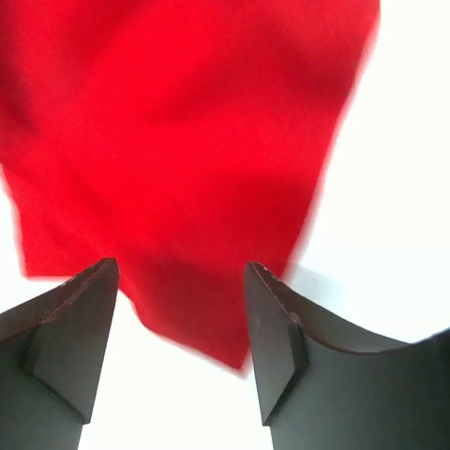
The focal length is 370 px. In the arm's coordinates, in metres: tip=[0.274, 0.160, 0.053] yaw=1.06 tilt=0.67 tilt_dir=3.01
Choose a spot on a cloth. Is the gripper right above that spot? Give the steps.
Cloth: at (157, 131)
Where the gripper would land: (200, 247)
Error right in the image ≈ -0.019 m
Error up in the image ≈ 0.055 m
Image right, in the arm's axes = (cos(yaw), sin(yaw)) = (cos(1.06), sin(1.06)) = (0.489, 0.872)
Image up, in the arm's axes = (-sin(yaw), cos(yaw)) = (-0.872, 0.489)
Move = error right · image right + error up · image up = -0.019 · (0.489, 0.872) + 0.055 · (-0.872, 0.489) = (-0.057, 0.010) m
Goal = tip + move = (0.274, 0.160) + (-0.057, 0.010) = (0.217, 0.170) m
Length of the move = √((-0.057)² + 0.010²) = 0.058 m
Lined up (within 0.02 m)? 0.058 ≥ 0.02, so no
